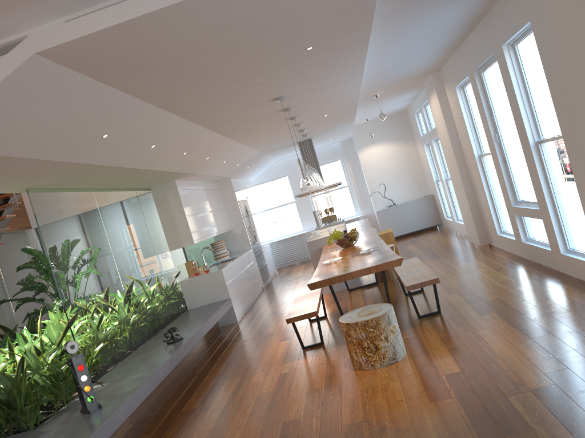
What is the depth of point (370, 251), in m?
5.465
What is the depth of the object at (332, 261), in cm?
557.0
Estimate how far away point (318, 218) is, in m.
9.351
